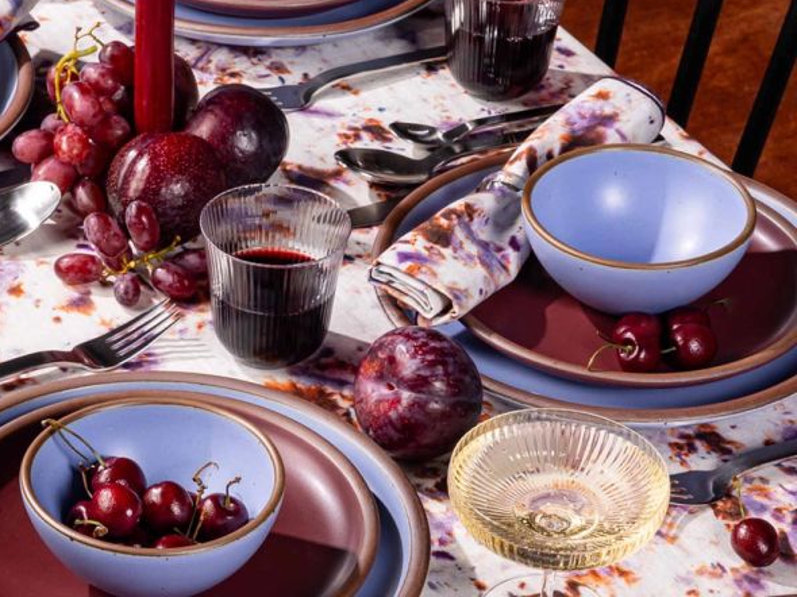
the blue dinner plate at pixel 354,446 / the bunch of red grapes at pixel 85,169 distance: 0.9 ft
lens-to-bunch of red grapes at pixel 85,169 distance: 4.4 ft
